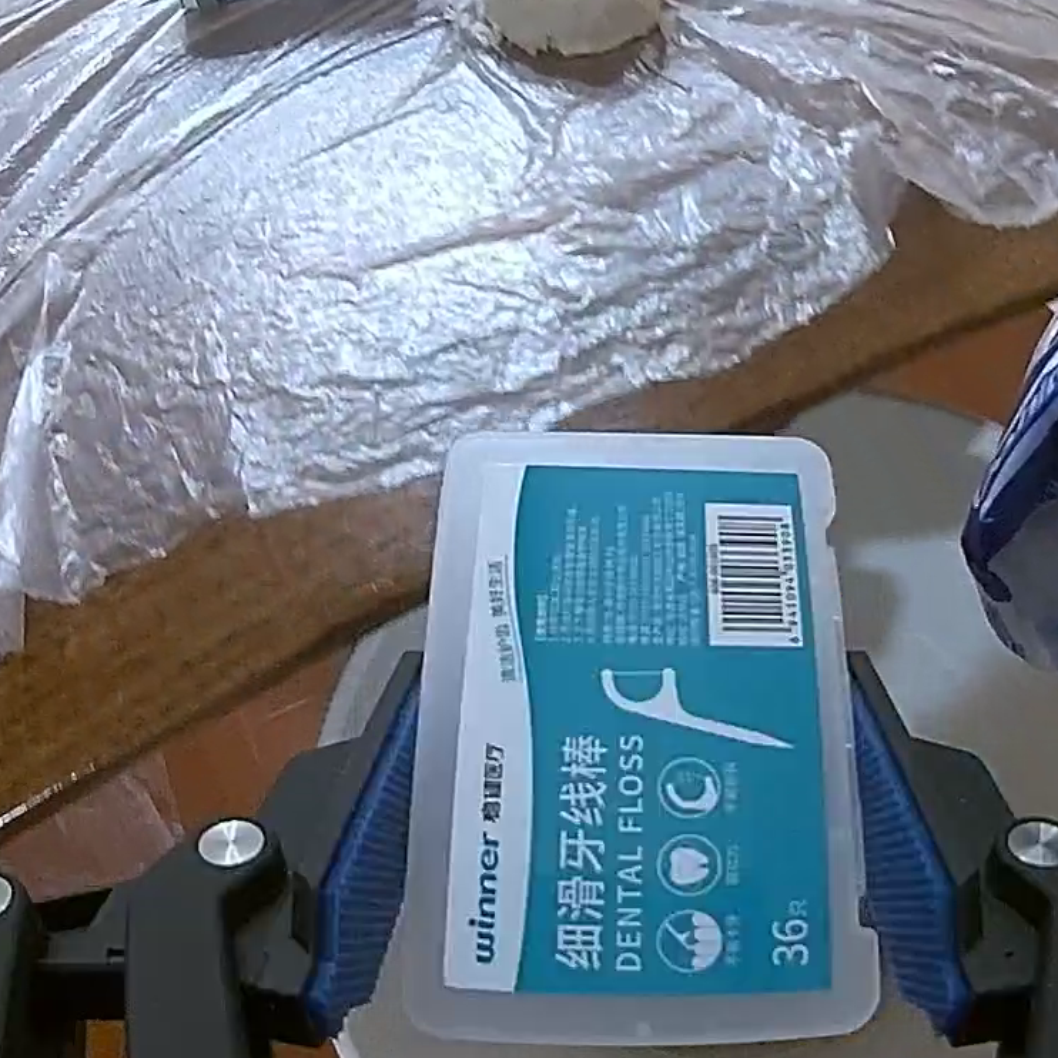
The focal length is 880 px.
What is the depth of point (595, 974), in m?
0.079
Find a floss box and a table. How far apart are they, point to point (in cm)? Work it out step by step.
Floss box: pixel (639, 739), depth ≈ 9.1 cm
Table: pixel (183, 625), depth ≈ 13.3 cm
Difference across the image ≈ 7.6 cm
Depth difference = 13.3 − 9.1 = 4.2 cm
Straight-line distance = √(difference across the image² + depth difference²) = √(7.6² + 4.2²) = 8.7 cm
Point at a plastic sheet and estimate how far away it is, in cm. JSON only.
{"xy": [297, 226], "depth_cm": 18.4}
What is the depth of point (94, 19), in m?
0.256
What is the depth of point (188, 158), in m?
0.200
